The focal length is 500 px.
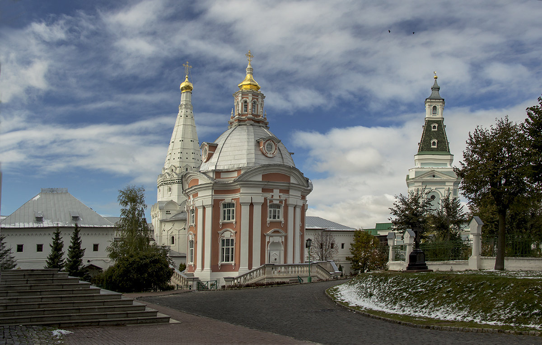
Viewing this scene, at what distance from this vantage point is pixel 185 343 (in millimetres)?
11992

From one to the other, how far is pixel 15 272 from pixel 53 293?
1894 mm

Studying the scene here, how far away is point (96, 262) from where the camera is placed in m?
60.9

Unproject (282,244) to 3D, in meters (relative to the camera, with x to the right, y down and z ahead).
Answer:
(0.99, 5.95, 41.34)

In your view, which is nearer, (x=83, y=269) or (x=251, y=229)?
(x=251, y=229)

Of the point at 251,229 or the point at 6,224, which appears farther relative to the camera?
the point at 6,224

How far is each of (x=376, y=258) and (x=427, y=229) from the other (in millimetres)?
23512

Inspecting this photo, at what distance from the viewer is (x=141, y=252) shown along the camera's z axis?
33500 mm

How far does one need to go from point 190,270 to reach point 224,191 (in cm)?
789

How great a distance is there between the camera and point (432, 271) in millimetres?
21344

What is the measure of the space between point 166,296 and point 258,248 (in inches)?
570

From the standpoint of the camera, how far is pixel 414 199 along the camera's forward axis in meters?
40.6

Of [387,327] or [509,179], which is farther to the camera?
[509,179]

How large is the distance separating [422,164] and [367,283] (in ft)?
197

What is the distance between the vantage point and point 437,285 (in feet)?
54.5

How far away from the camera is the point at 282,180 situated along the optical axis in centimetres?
4144

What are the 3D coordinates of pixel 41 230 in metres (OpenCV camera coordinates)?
(-26.67, 6.73, 58.41)

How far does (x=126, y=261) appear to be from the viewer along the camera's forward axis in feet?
104

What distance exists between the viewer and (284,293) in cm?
2509

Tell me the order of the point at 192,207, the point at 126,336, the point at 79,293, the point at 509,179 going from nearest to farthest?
the point at 126,336 < the point at 79,293 < the point at 509,179 < the point at 192,207

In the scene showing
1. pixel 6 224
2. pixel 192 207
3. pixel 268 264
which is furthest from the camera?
pixel 6 224

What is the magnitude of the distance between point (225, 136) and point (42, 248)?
28.8 m

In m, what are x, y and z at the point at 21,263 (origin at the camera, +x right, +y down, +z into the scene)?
(-28.49, 10.40, 57.22)
